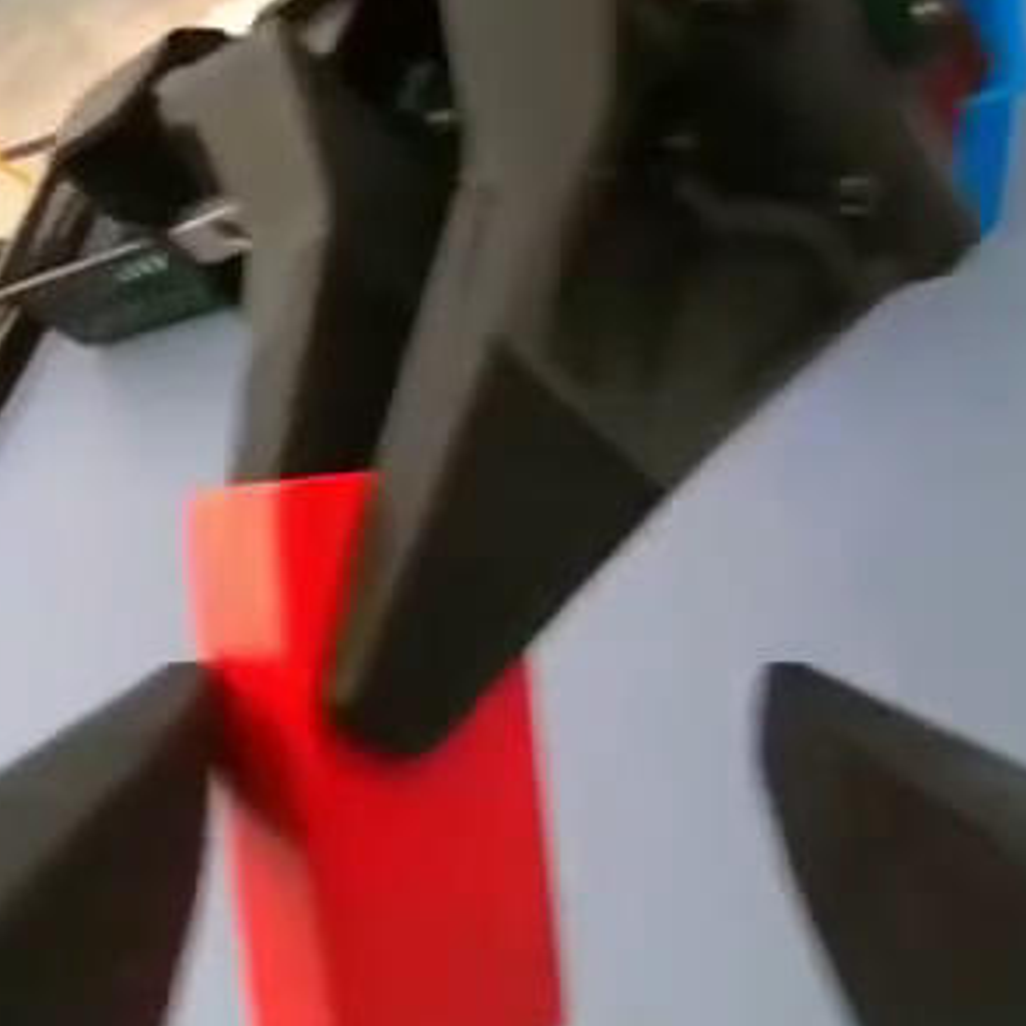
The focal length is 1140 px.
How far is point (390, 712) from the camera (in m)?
0.10
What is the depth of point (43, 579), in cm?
45.3
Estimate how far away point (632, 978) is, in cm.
25.5
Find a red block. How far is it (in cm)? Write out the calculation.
Location: (397, 915)
Opposite edges: (235, 823), (537, 780)
Size in the image = sqrt((537 - 235)^2 + (823 - 780)^2) = 305 px
True size ≈ 3.0 cm
Depth = focal length * true size / size in the image = 1140 * 3.0 / 305 = 11.2 cm
